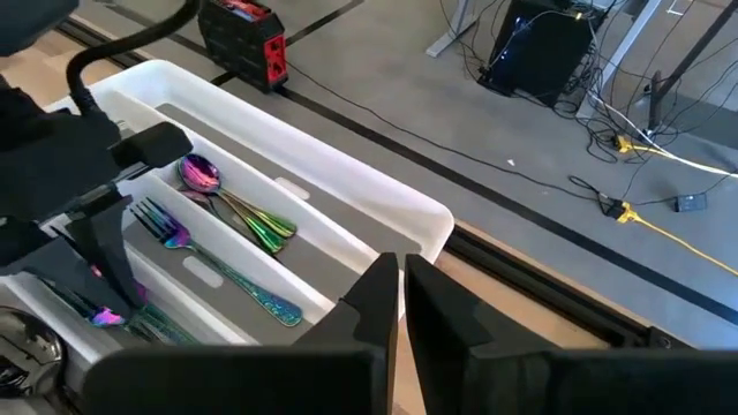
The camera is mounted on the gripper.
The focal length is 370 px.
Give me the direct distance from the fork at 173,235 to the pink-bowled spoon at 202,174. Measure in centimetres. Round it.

7 cm.

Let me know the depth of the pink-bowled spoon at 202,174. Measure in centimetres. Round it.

36 cm.

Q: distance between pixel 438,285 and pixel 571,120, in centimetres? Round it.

243 cm.

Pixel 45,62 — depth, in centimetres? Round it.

48 cm.

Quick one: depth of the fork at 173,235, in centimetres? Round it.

33 cm.

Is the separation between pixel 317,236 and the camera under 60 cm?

Yes.

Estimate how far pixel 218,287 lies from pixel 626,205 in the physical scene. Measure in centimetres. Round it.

195 cm.

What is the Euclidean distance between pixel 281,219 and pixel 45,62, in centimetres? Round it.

41 cm.

